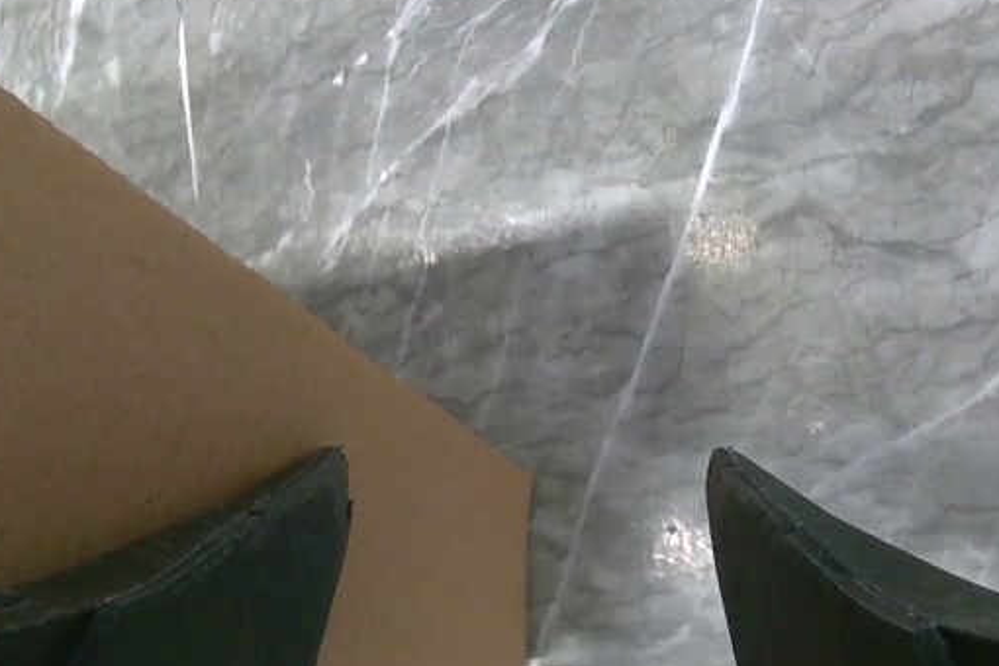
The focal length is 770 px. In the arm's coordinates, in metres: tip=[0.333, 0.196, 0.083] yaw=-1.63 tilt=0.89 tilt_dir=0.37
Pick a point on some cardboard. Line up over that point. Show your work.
Cardboard: at (112, 377)
Spot straight below the gripper: (652, 421)
Gap right in the image ≈ -0.027 m
Gap up in the image ≈ 0.021 m
Image right, in the arm's axes = (cos(yaw), sin(yaw)) = (cos(-1.63), sin(-1.63)) = (-0.059, -0.998)
Image up, in the arm's axes = (-sin(yaw), cos(yaw)) = (0.998, -0.059)
Move = gap right · image right + gap up · image up = -0.027 · (-0.059, -0.998) + 0.021 · (0.998, -0.059) = (0.023, 0.026) m
New position = tip + move = (0.333, 0.196) + (0.023, 0.026) = (0.356, 0.222) m
Length of the move = √(0.023² + 0.026²) = 0.035 m
Lined up before the move (within 0.02 m)? 0.035 ≥ 0.02, so no
